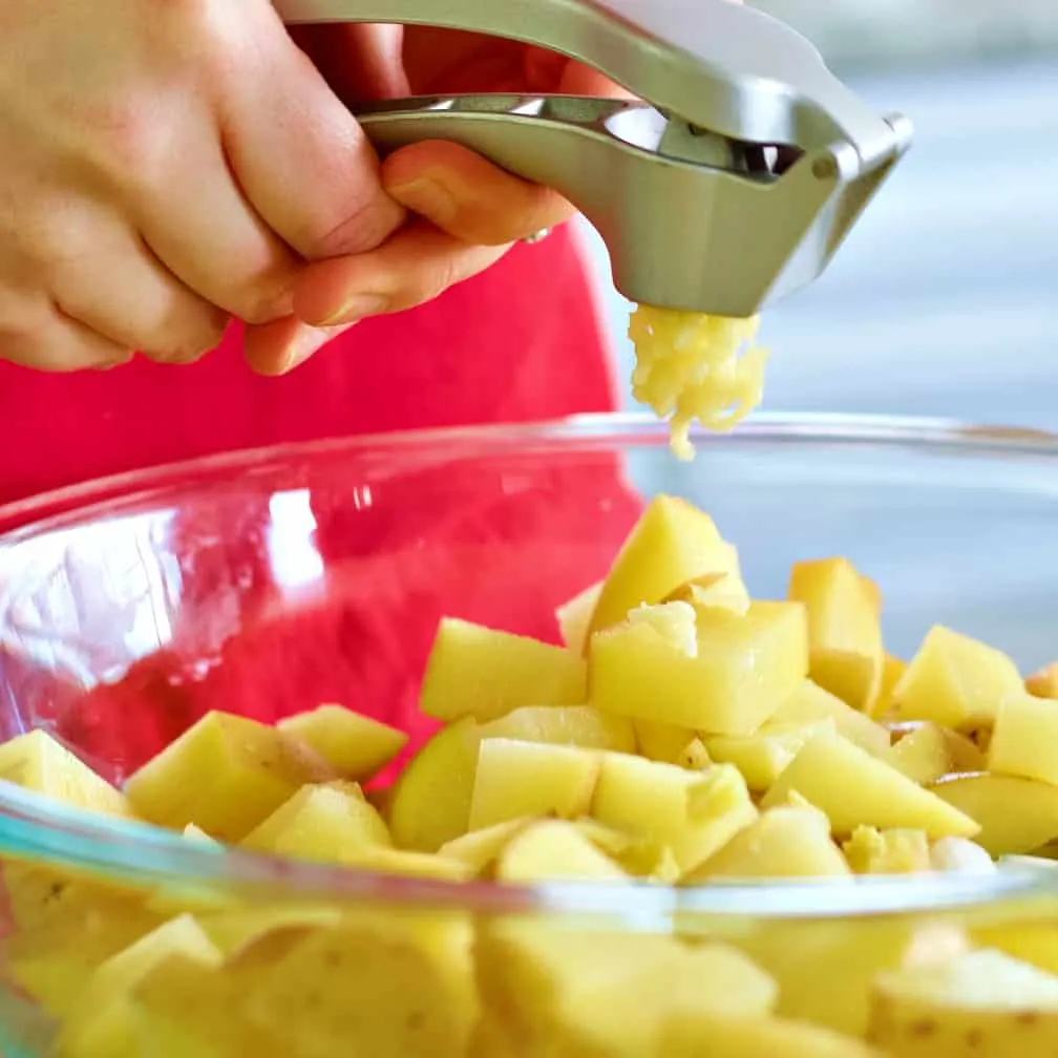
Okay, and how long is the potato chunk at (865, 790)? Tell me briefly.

31 mm.

